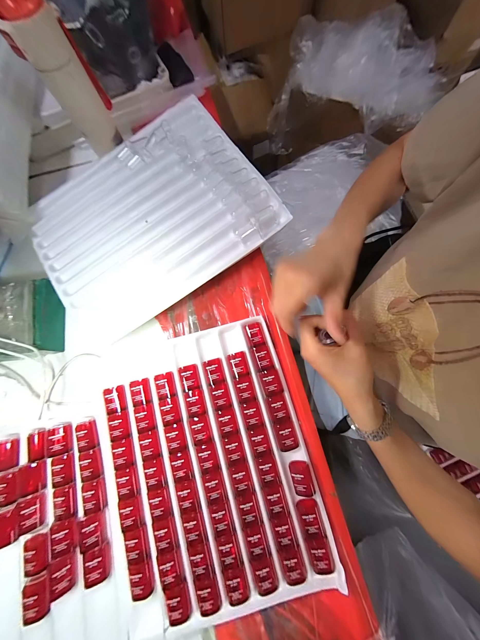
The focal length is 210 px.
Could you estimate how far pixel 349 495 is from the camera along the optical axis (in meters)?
0.836

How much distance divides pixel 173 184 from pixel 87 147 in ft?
0.860

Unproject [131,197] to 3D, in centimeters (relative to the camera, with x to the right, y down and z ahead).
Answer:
(-19.3, -21.8, 36.5)

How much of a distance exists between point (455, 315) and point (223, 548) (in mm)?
403

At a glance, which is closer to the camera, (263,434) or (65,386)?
(263,434)

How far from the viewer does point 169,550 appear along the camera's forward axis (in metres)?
0.292

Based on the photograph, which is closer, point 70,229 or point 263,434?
point 263,434

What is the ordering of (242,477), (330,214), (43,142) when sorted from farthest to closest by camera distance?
(330,214) → (43,142) → (242,477)

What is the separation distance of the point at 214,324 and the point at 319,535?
1.143 feet

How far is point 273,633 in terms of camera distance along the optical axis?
0.296m

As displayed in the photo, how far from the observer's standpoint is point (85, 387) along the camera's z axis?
35.2 cm

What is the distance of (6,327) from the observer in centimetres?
32.6

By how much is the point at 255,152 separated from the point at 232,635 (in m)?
1.372

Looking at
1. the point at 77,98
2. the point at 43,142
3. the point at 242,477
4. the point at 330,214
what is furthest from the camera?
the point at 330,214

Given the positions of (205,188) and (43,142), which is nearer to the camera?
(205,188)

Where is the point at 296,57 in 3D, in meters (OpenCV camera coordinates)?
(0.198, -0.914, 0.717)

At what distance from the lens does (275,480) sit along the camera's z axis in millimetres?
306

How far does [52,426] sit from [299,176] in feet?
2.770

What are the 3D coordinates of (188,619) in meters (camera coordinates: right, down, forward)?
(-0.069, 0.405, 0.279)

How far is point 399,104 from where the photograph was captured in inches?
25.58

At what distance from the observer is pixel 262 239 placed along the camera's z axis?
13.30 inches

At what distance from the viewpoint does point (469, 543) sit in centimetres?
20.9

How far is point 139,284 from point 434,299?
38.6 cm
